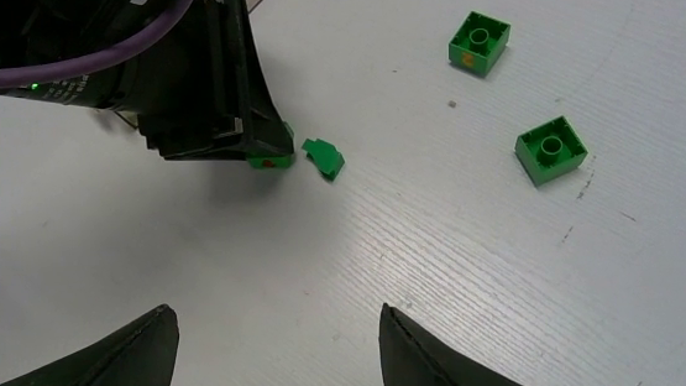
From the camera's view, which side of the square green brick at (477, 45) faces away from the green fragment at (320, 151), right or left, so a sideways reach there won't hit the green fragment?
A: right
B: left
A: right
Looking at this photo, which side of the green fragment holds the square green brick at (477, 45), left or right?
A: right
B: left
A: right
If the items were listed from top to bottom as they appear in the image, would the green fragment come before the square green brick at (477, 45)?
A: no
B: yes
A: no
